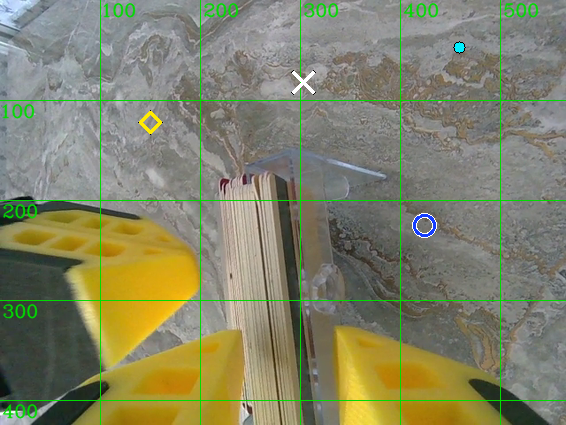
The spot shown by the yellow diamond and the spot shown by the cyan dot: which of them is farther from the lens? The spot shown by the yellow diamond.
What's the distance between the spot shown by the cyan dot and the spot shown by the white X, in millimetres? About 96 millimetres.
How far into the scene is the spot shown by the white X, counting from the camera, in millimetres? About 233 millimetres.
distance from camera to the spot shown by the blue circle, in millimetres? About 186 millimetres.
